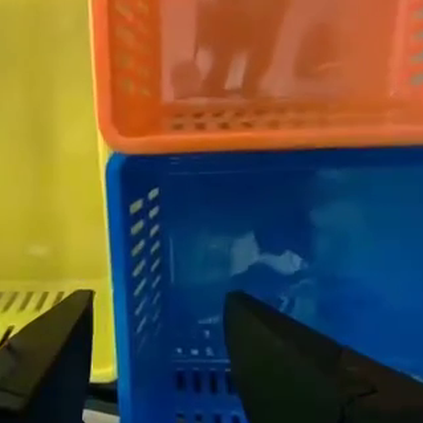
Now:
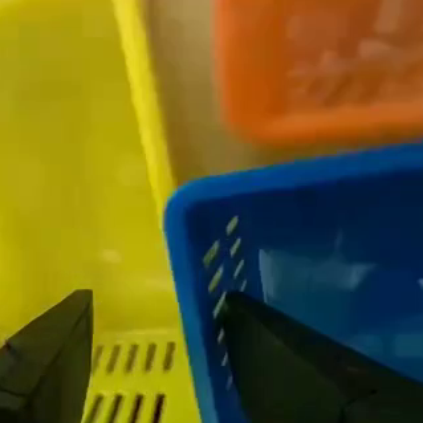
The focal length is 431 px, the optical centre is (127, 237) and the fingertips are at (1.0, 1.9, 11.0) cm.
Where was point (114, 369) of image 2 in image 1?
[25, 308]
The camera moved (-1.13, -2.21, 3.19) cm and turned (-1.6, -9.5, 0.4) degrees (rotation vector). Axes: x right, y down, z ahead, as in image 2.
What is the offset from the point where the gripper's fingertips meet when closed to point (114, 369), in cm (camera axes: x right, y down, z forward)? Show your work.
Same point in image 1: (25, 308)
Lens distortion: small
Without the rotation = (25, 308) rotated by (1.6, 9.5, -0.4) degrees = (99, 295)
Shift in y = 295 − 369 = -74 px
Pixels from centre = 295 − 237 = 58 px
Depth = (focal length × move down − pixels from centre × move ahead) / shift = (431 × (-2.21) − 58 × 3.19) / (-74) = (-952.51 − 185.02) / (-74) = -1137.53 / (-74) = 15.4 cm
Right of the camera = (x − centre x) × depth / focal length = (114 − 127) × 15.4 / 431 = -0.5 cm
Down from the camera = (y − centre y) × depth / focal length = (369 − 237) × 15.4 / 431 = 4.7 cm
From the fingertips = (right, down, depth) − fingertips = (-0.5, 4.7, 15.4) − (1.0, 1.9, 11.0) = (-1.5, 2.8, 4.4) cm
If I closed now, would that point be between the fingertips? no
